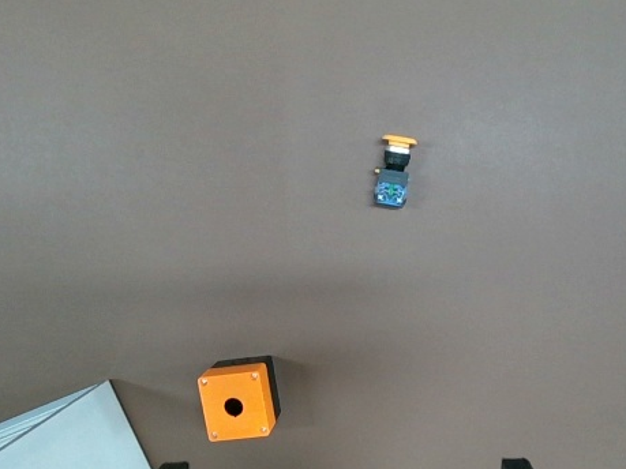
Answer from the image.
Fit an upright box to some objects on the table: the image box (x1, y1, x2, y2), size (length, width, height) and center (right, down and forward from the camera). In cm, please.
orange black box: [198, 356, 281, 442]; [8.5, 8.2, 6.1]; [-8.0, 18.9, 62.9] cm

